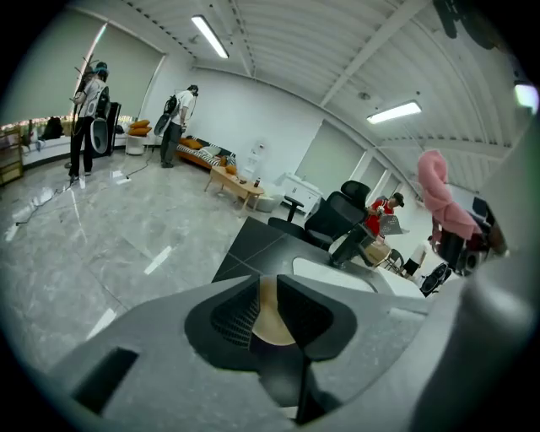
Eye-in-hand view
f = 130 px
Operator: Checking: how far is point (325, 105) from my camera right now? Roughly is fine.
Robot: 8 feet.
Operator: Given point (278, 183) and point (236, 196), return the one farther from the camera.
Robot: Point (278, 183).
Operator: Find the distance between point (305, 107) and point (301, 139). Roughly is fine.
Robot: 3 feet.
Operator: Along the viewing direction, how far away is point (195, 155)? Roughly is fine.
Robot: 9 feet.
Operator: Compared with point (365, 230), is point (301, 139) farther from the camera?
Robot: Yes.
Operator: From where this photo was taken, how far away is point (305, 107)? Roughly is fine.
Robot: 9 feet.
